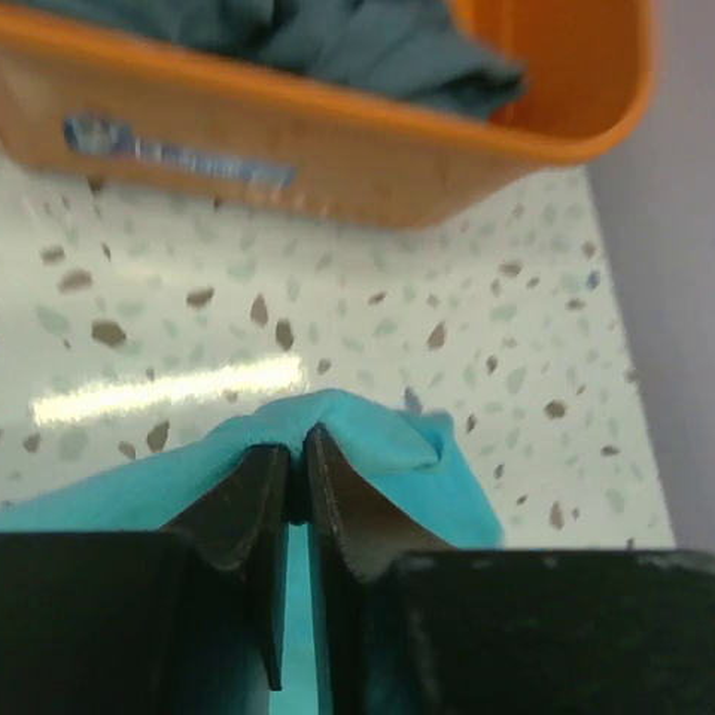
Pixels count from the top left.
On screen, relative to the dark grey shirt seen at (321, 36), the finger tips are lower.
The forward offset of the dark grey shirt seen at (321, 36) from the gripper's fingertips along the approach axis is 22 cm.
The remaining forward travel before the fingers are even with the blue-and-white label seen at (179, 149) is 19 cm.
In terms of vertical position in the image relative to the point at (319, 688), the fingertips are further up.
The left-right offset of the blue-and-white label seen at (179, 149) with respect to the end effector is 6 cm to the left.
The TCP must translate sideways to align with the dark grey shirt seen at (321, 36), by 1 cm to the right.
